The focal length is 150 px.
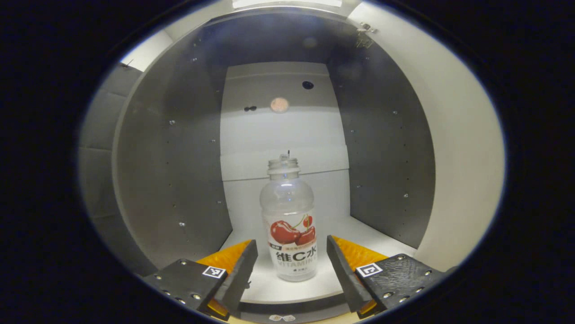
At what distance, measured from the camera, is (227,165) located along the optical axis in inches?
14.90

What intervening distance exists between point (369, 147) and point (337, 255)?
28.0cm

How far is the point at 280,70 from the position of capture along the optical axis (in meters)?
0.376

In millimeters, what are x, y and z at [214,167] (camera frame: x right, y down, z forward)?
(-178, 14, 324)

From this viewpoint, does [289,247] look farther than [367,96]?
No

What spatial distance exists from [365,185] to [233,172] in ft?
1.171

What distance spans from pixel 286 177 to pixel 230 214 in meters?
0.310

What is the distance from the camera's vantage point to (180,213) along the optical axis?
6.18 inches

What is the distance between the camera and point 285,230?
15.1 cm

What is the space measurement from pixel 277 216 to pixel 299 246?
0.055 meters

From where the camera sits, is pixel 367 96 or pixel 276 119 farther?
pixel 276 119

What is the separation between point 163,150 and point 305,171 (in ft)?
1.139

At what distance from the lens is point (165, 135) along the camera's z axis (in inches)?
5.56

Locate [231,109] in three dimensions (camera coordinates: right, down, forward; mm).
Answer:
(-162, -177, 370)

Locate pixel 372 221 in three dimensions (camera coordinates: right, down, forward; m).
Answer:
(0.215, 0.166, 0.287)

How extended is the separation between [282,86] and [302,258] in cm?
46.9

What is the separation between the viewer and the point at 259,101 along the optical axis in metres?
0.377

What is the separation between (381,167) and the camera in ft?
0.845

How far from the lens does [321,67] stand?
390mm

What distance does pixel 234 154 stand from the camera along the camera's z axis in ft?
1.249

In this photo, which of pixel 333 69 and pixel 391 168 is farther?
pixel 333 69

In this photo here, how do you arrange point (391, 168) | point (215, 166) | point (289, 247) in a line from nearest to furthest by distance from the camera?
point (289, 247) → point (391, 168) → point (215, 166)

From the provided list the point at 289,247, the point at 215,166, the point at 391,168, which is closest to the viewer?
the point at 289,247
